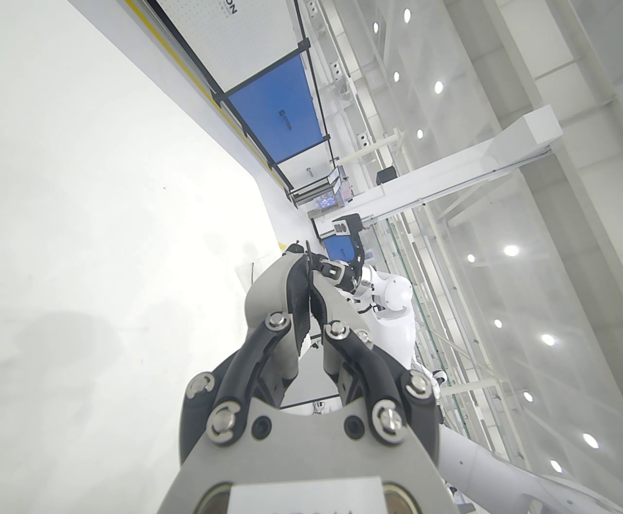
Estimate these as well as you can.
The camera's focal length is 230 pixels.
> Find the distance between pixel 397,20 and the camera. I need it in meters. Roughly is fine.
3.40 m
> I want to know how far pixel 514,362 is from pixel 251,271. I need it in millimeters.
4936 mm
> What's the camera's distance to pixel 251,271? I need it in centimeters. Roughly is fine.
49 cm
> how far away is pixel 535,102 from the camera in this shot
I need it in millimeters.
2165 mm
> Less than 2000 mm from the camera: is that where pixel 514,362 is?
No
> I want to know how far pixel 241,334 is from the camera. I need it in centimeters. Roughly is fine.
37 cm
